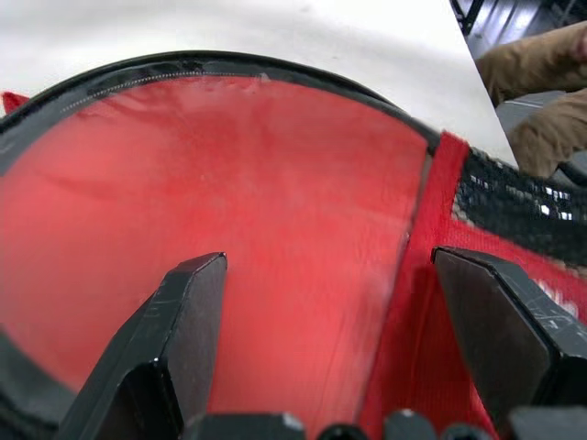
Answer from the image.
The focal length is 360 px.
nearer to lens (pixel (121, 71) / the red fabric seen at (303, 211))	The red fabric seen at (303, 211)
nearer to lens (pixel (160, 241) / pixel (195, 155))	Pixel (160, 241)
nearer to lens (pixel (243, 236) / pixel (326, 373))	Pixel (326, 373)
